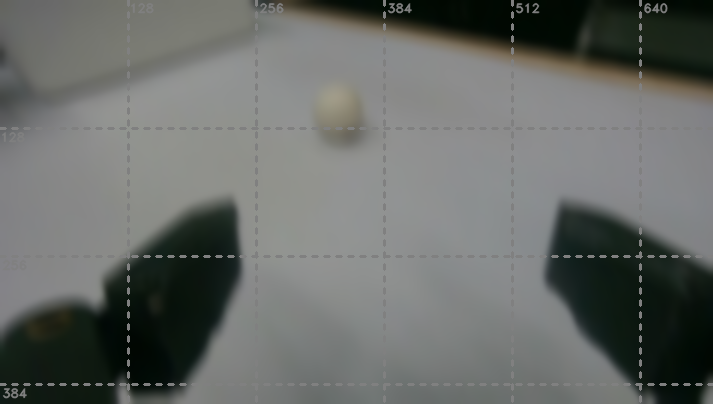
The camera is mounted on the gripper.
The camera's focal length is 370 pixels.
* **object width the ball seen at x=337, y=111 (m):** 0.037
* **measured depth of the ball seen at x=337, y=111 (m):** 0.271
